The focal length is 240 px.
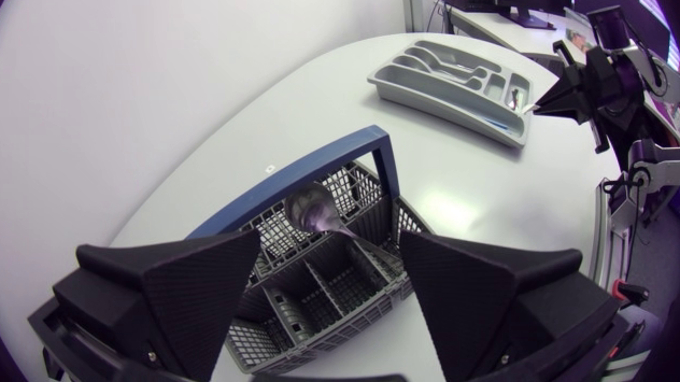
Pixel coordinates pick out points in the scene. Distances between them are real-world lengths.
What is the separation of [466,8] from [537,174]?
106.4 centimetres

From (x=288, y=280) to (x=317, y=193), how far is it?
106 millimetres

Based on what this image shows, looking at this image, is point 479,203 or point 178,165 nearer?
point 479,203

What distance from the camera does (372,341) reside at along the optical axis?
26.4cm

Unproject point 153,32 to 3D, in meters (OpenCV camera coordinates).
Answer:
(-0.424, -0.351, 0.341)

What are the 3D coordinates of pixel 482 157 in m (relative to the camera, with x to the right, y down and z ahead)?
(0.260, -0.056, 0.386)

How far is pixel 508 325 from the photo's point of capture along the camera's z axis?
41 millimetres

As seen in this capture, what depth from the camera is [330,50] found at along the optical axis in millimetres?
810

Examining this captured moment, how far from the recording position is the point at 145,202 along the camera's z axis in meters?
0.490

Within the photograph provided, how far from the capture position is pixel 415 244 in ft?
0.311

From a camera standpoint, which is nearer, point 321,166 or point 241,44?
point 321,166

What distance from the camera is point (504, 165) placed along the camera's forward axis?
36.7 centimetres

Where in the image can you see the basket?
[366, 191]

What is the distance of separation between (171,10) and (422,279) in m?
0.666

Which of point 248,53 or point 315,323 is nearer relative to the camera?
point 315,323

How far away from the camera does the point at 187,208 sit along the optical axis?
0.450 m

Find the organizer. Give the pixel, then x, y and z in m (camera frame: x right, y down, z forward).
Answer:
(447,104), at (0.203, -0.158, 0.406)

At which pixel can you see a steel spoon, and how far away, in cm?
[319, 208], 20.1 cm

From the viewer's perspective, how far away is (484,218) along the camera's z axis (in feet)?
1.063

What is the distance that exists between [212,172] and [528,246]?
2.048 ft
